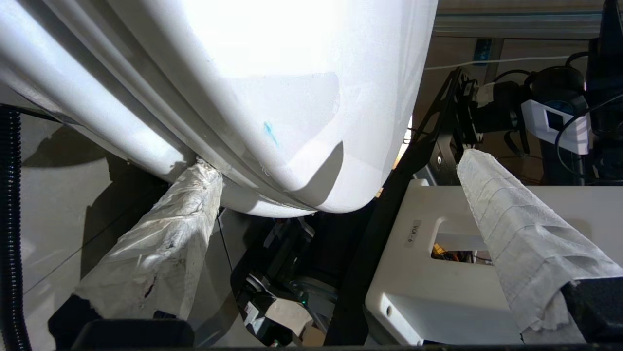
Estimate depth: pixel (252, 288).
62.1 centimetres
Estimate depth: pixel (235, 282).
45.7 centimetres
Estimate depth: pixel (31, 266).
43.7 centimetres
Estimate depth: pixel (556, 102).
49.2 centimetres
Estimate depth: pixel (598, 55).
44.3 centimetres
